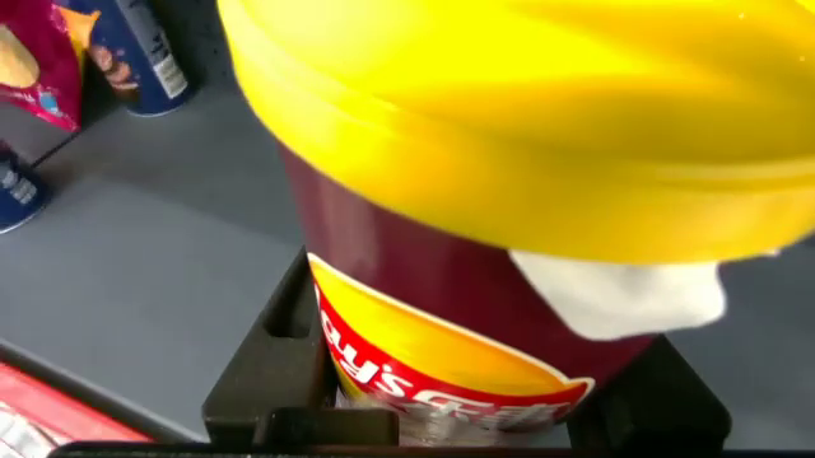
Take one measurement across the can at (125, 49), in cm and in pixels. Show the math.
Physical span ≈ 6.0 cm
Edges: (97, 65), (162, 29)
Apparent span = √((162 - 97)² + (65 - 29)²) = 74 px
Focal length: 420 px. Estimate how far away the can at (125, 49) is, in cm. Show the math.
Distance = focal length · physical span / apparent span = 420 · 6.0 / 74 = 34.1 cm
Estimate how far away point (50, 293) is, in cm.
27.0
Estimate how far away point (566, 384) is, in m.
0.065
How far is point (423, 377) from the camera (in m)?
0.065
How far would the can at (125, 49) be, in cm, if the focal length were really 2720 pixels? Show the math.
Distance = focal length · physical span / apparent span = 2720 · 6.0 / 74 = 220.5 cm
